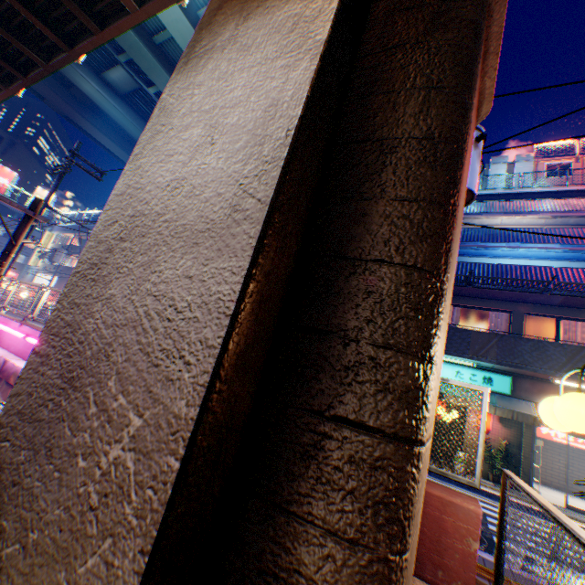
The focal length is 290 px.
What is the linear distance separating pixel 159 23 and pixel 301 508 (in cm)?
3275

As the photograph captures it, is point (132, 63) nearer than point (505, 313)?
No

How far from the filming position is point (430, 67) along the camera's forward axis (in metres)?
1.84

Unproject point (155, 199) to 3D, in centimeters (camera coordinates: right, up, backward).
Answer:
(-90, 61, -192)

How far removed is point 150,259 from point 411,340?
4.87ft

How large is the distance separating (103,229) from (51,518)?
65.7 inches

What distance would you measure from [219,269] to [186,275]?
213 mm

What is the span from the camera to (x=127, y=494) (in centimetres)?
119

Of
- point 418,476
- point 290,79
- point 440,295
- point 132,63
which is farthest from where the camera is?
point 132,63

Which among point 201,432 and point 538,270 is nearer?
point 201,432

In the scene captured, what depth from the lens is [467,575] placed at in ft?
9.23

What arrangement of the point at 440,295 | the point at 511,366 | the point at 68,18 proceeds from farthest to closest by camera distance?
1. the point at 511,366
2. the point at 68,18
3. the point at 440,295

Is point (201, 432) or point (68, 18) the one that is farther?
point (68, 18)

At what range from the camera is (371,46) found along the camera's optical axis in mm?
2119

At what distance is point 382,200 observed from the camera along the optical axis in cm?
162

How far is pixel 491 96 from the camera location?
282cm

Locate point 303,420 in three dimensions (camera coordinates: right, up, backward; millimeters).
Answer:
(49, -601, -1368)

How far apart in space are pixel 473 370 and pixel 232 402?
13.6 meters

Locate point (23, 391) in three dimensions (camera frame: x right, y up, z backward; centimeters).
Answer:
(-164, -60, -178)

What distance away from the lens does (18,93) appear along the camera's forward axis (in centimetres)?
1205

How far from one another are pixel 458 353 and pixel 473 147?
8.41 m

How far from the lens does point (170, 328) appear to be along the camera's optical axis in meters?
1.42

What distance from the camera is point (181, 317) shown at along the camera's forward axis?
4.65 feet
